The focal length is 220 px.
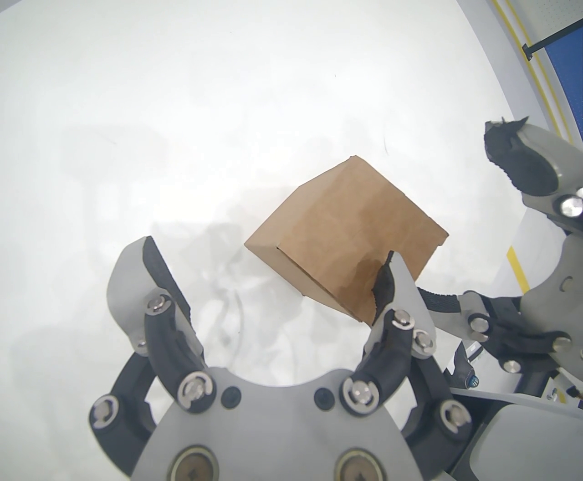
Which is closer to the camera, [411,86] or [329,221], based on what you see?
[329,221]

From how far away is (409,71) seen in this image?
27.1 centimetres

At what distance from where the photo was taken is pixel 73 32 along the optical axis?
14.2 centimetres

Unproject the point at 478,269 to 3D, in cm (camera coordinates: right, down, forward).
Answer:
(31.4, 4.0, 32.8)

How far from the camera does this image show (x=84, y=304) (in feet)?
0.491

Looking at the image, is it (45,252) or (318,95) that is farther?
(318,95)

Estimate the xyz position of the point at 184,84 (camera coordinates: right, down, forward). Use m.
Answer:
(-0.077, -0.132, 0.173)

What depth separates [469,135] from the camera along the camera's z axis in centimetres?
32.0

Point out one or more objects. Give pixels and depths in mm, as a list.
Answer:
- brown carton (350,237): 125 mm

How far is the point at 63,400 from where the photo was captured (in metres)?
0.143

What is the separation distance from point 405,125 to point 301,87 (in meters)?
0.146

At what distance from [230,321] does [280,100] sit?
20.9 centimetres

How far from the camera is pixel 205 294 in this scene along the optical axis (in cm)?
18.1

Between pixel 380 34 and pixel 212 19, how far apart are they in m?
0.207

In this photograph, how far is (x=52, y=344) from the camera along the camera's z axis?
142mm

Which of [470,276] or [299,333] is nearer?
[299,333]

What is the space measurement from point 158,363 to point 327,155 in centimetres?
22.3

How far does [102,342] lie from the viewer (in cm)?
15.4
